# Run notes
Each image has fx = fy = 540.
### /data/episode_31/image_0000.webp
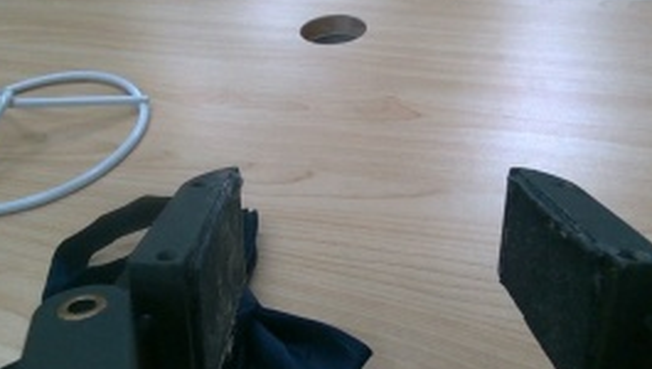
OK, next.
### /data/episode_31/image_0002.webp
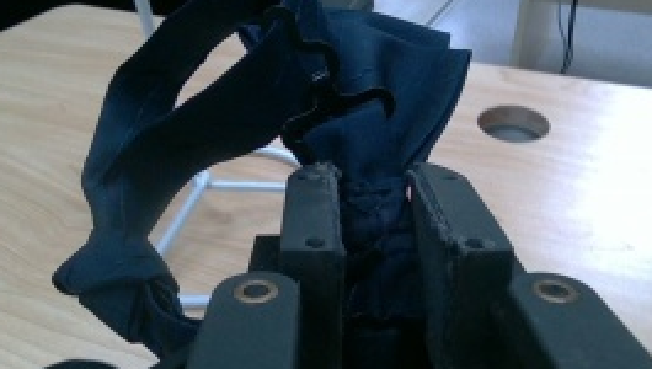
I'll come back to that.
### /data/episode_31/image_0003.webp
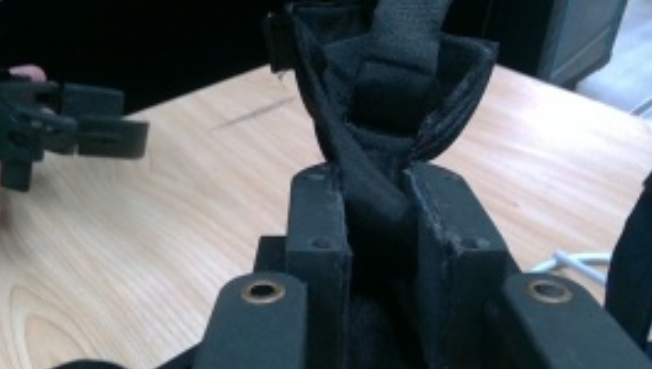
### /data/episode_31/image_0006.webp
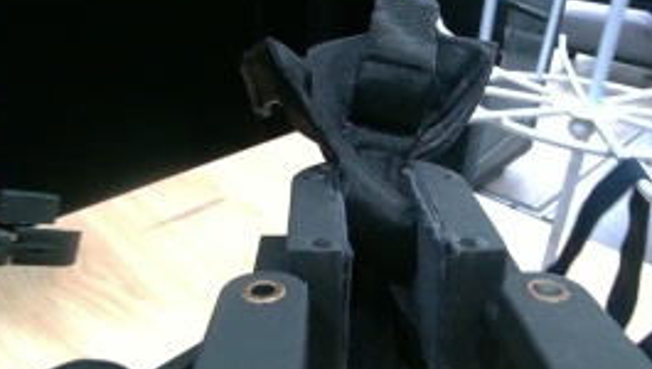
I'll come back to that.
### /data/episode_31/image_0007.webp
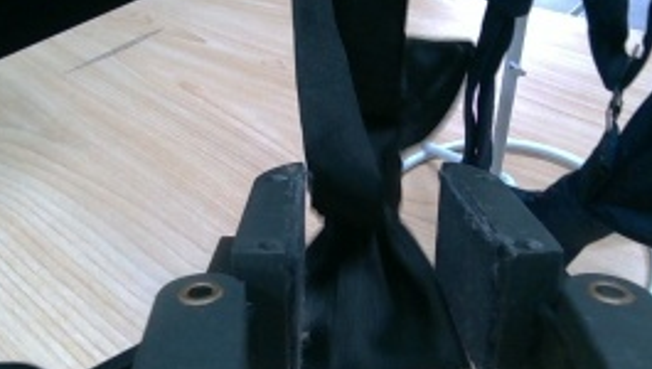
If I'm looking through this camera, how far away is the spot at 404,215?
Roughly 26.9 centimetres
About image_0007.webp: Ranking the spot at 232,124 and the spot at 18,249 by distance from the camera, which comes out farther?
The spot at 232,124
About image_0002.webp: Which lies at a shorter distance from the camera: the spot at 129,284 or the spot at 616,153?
The spot at 129,284
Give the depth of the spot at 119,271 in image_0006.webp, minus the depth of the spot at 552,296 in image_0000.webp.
34.1 centimetres
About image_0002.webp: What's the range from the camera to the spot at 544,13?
Roughly 139.2 centimetres
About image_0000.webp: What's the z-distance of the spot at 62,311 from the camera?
Roughly 6.8 centimetres
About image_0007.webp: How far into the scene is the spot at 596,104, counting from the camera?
Roughly 32.4 centimetres
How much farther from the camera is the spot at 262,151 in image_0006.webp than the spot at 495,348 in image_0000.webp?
43.6 centimetres
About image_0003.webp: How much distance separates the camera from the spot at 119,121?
Roughly 31.5 centimetres
